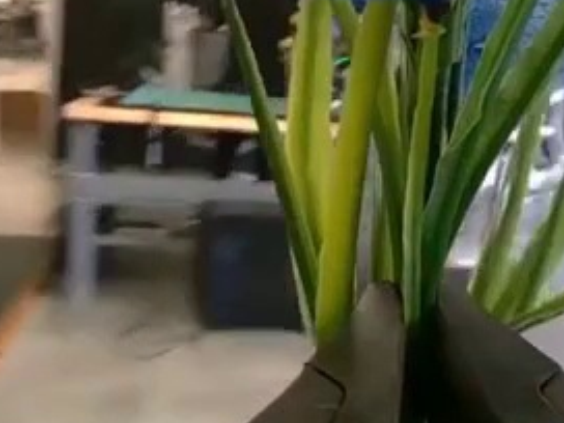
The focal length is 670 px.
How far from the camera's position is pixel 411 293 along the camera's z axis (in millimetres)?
96

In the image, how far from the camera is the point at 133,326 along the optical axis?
8.682 feet

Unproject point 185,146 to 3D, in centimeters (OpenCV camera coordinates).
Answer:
(-37.1, -26.0, 271.3)

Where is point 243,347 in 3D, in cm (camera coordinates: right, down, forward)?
(-13.3, 50.5, 254.5)

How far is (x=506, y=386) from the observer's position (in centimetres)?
6.7

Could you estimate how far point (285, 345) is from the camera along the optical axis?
2561 mm

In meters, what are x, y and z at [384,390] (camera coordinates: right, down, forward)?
(0.011, 0.018, 0.068)

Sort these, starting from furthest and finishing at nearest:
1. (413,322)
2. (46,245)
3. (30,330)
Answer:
(46,245)
(30,330)
(413,322)

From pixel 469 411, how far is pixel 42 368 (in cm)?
244.6

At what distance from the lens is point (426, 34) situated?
101 mm

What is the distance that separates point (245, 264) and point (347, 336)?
8.342 ft

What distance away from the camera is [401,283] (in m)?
0.100

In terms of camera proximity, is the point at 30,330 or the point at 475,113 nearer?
the point at 475,113

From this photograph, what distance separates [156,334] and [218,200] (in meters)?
0.563

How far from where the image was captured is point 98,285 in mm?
2982

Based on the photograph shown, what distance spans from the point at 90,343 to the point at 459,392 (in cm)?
256.2

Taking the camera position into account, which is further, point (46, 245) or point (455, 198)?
point (46, 245)

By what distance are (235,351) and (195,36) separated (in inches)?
55.52

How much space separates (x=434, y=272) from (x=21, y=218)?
12.866 feet

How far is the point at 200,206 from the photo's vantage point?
8.934 ft

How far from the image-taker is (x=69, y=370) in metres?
2.325

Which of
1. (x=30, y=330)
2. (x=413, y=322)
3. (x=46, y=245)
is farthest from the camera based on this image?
(x=46, y=245)
